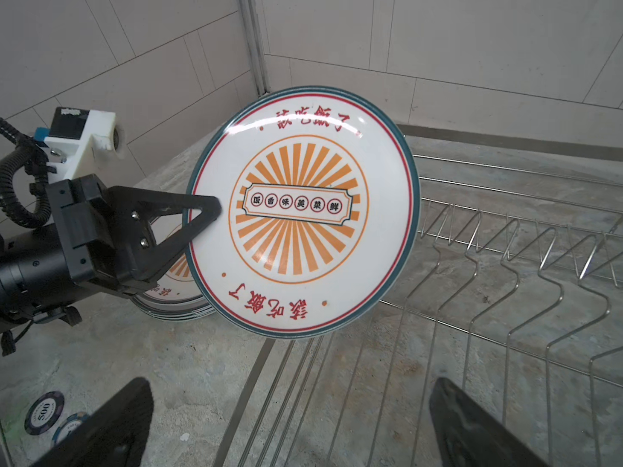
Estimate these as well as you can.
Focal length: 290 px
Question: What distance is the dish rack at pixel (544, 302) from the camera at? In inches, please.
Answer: 12.3 inches from the camera.

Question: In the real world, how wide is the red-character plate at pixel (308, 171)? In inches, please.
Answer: Around 5.8 inches, I'd say.

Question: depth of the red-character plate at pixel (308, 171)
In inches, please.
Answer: About 8.8 inches.

